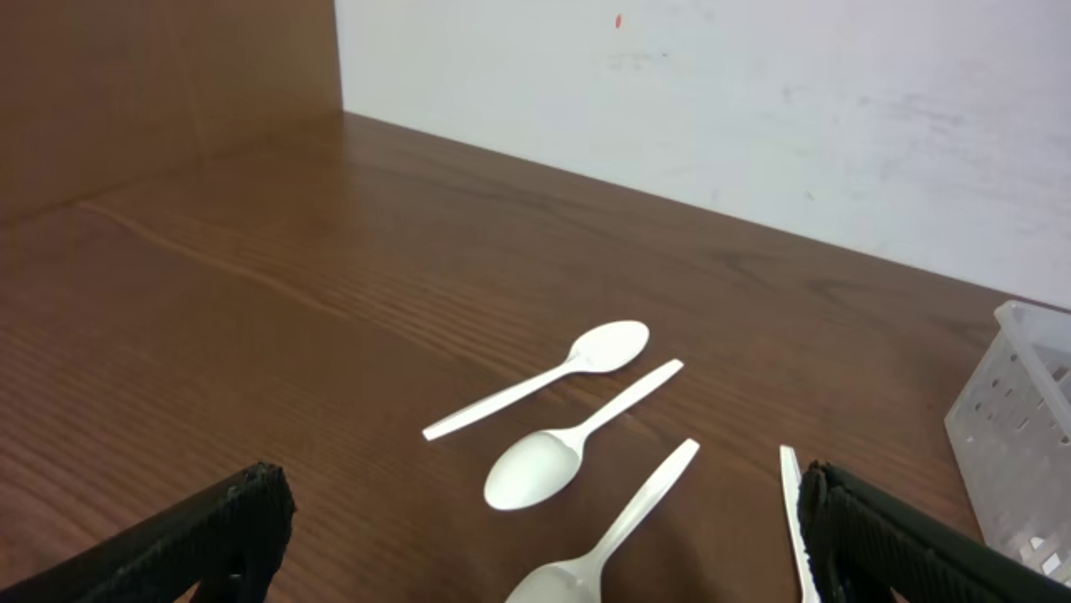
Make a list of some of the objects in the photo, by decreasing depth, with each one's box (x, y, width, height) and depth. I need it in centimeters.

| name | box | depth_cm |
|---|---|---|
| white plastic utensil | [423, 320, 226, 121] | 36.8 |
| white plastic utensil | [780, 446, 40, 157] | 31.0 |
| white plastic utensil | [484, 360, 199, 151] | 29.2 |
| white plastic basket | [945, 302, 126, 284] | 28.5 |

